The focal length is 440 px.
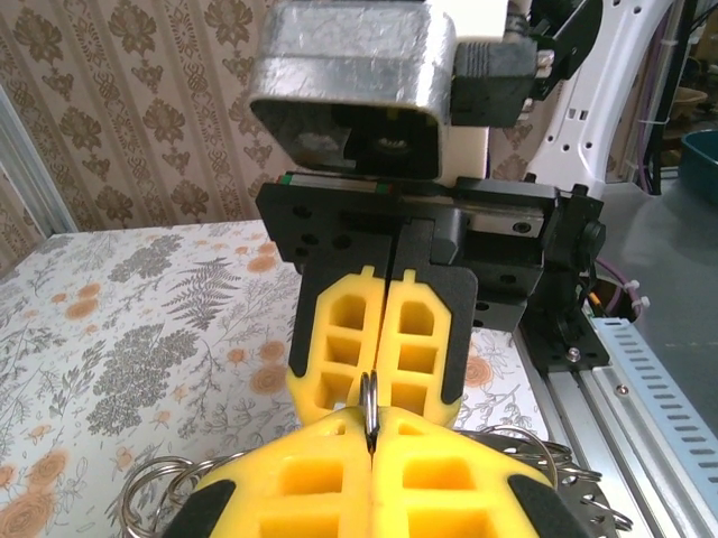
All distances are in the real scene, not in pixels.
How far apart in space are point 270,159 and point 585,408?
576 millimetres

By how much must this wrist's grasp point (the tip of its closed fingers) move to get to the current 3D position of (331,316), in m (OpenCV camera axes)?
(-0.011, -0.020, 0.039)

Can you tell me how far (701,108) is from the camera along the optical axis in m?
1.055

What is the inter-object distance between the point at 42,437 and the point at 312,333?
423mm

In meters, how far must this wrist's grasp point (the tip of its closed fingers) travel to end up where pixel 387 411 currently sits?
0.009

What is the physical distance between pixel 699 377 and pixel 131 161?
82.7 cm

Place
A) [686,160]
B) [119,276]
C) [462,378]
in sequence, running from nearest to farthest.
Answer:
[462,378] < [119,276] < [686,160]

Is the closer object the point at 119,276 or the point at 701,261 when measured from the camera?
the point at 701,261

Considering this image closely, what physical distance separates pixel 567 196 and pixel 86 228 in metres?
0.821

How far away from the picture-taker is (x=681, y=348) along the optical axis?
430 millimetres

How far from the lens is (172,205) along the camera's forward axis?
2.562 feet

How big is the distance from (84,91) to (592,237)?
0.736 metres

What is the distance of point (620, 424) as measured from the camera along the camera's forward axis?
36.9 cm

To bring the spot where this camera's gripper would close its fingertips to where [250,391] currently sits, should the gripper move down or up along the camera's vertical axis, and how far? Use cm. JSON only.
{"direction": "down", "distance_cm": 8.7}

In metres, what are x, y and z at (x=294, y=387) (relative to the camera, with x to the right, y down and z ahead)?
(-0.020, 0.034, 0.128)

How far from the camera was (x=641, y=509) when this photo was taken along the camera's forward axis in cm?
31.4

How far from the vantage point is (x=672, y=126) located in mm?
1020

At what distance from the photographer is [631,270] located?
0.535m

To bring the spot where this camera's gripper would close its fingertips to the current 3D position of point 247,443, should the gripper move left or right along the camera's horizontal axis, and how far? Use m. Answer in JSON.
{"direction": "left", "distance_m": 0.104}

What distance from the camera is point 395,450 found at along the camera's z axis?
0.071 meters

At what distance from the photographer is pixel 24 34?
623mm

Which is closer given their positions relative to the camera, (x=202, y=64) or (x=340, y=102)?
(x=340, y=102)

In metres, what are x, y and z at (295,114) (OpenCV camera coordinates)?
(-0.014, -0.033, 0.093)

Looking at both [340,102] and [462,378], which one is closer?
[340,102]

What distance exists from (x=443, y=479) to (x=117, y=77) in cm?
77.0

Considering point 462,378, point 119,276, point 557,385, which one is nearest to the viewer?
point 462,378

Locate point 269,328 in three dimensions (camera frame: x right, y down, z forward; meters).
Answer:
(-0.107, 0.069, 0.505)
